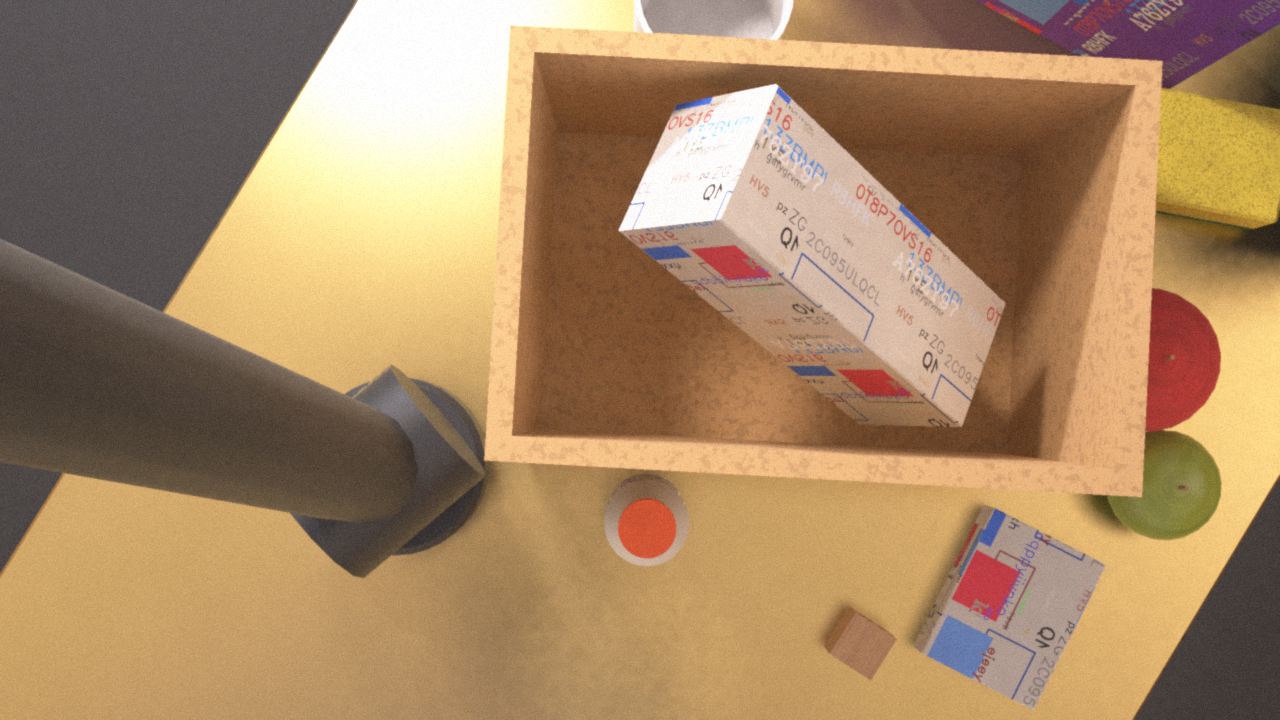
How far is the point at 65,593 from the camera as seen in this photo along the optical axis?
3.092 feet

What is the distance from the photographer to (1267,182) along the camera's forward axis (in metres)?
0.91

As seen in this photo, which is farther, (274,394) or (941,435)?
(941,435)

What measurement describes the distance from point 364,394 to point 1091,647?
0.45 metres

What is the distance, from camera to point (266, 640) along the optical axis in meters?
0.94

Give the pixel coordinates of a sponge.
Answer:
(1218, 160)

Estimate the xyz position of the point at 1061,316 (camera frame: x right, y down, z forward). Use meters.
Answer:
(0.222, -0.023, 0.837)

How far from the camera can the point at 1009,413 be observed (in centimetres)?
94.2

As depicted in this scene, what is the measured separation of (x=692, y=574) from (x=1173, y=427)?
299 millimetres

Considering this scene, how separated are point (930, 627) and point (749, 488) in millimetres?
132

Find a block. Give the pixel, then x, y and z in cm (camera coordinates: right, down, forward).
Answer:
(860, 643), at (12.7, 16.3, 91.4)

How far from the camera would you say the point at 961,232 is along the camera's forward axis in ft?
3.10

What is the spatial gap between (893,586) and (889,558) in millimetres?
17

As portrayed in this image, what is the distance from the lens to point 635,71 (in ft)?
2.50

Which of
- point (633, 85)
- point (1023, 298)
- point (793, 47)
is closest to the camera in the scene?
point (793, 47)

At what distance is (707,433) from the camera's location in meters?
0.94

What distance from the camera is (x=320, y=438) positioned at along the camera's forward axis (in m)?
0.65

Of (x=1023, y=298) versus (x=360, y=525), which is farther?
(x=1023, y=298)

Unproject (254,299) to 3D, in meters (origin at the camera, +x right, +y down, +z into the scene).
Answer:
(-0.230, -0.036, 0.947)
